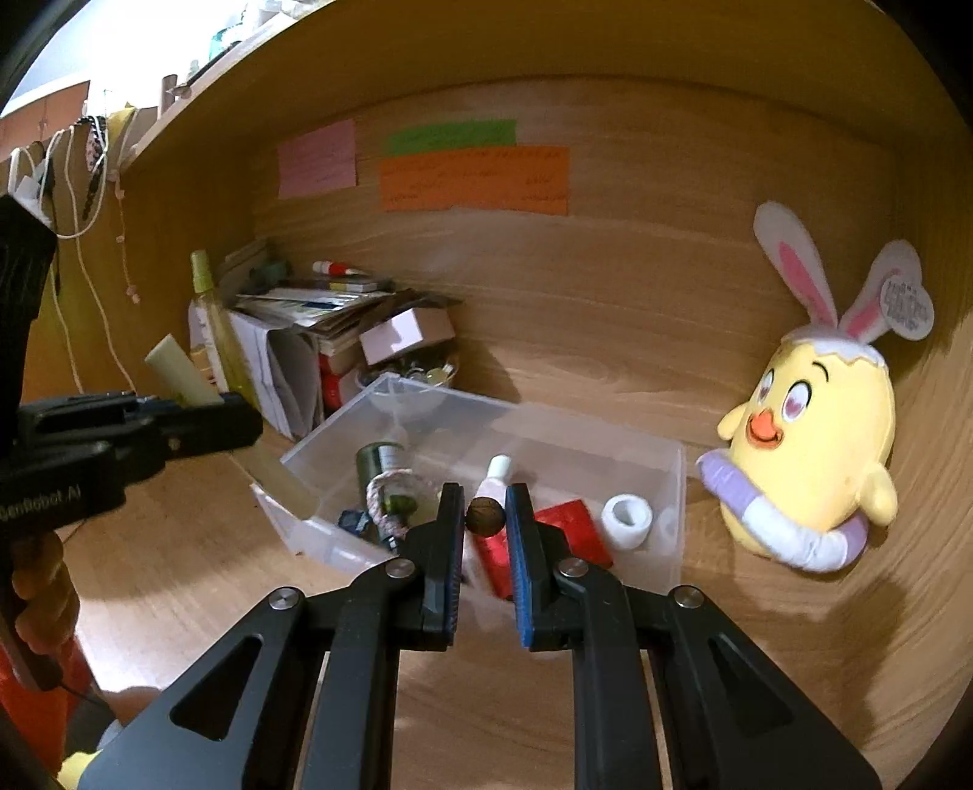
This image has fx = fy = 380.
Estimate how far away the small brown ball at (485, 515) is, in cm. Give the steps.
Real span ≈ 1.3 cm
Opposite edges: (481, 536), (490, 497)
Apparent span = √((490 - 481)² + (536 - 497)²) = 40 px
Distance from the camera = focal length · real span / apparent span = 380 · 1.3 / 40 = 12.3 cm
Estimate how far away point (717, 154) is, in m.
0.210
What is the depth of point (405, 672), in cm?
18.3
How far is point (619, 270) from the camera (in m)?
0.305
